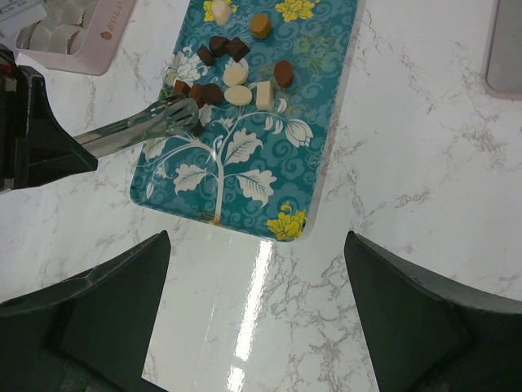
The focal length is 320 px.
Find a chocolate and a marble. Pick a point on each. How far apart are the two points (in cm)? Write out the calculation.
Chocolate: pixel (236, 48), depth ≈ 44.9 cm
Marble: pixel (421, 169), depth ≈ 35.2 cm
Offset in the image plane ≈ 27.7 cm
Depth offset = 44.9 − 35.2 = 9.7 cm
Straight-line distance = √(offset in the image plane² + depth offset²) = √(27.7² + 9.7²) = 29.3 cm
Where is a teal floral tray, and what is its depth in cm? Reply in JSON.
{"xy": [245, 177], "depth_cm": 41.8}
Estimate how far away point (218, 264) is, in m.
0.411
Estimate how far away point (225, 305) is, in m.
0.396
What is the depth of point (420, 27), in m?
0.386
